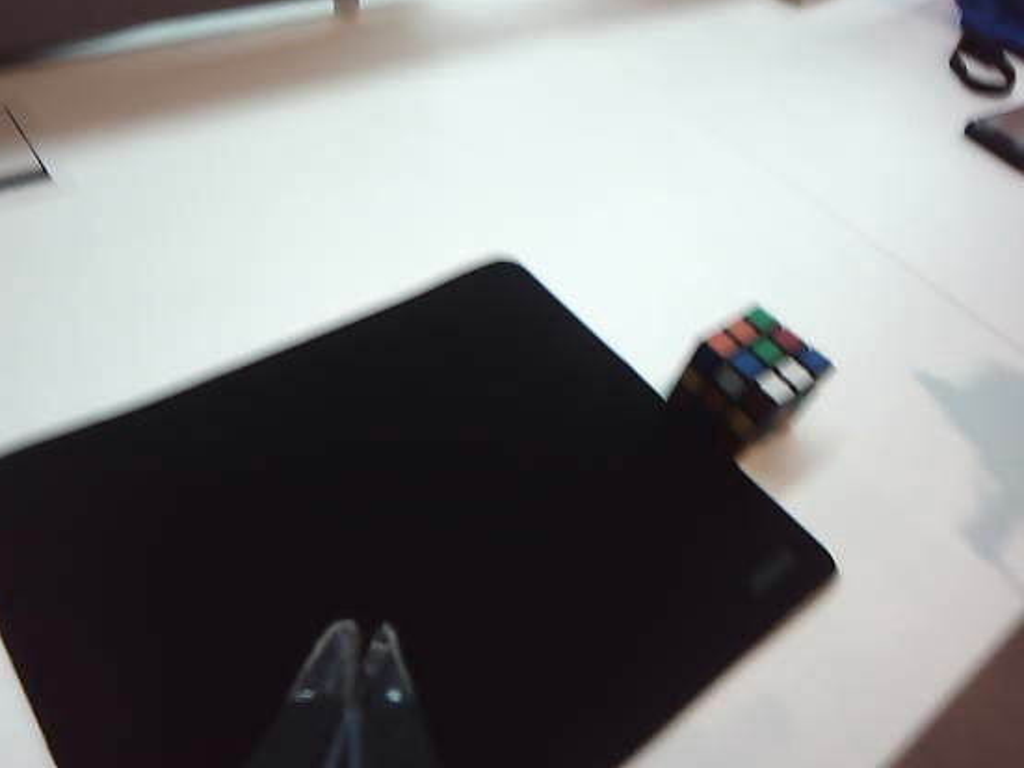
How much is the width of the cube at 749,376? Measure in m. roughly 0.079 meters
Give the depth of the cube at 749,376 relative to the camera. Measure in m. roughly 0.463 meters
